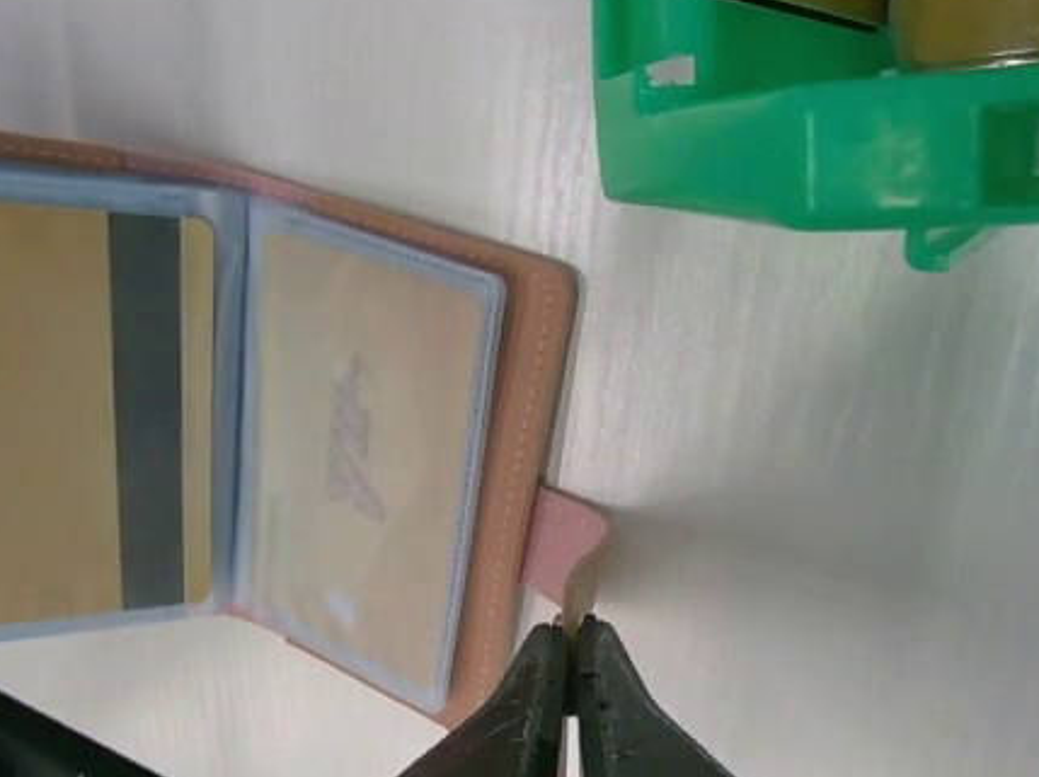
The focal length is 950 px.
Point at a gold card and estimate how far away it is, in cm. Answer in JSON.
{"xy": [371, 383], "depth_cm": 18.3}
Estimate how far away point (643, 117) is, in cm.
10.4
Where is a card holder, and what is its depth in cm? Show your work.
Location: (141, 386)
Edges: (180, 615), (236, 171)
Span in pixels = √((236 - 180)² + (615 - 171)²) = 448 px
Physical span ≈ 9.7 cm
Depth = focal length · physical span / span in pixels = 950 · 9.7 / 448 = 20.6 cm
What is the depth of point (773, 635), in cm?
17.1
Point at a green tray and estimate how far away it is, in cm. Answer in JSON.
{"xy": [742, 112], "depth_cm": 7.8}
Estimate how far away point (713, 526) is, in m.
0.17
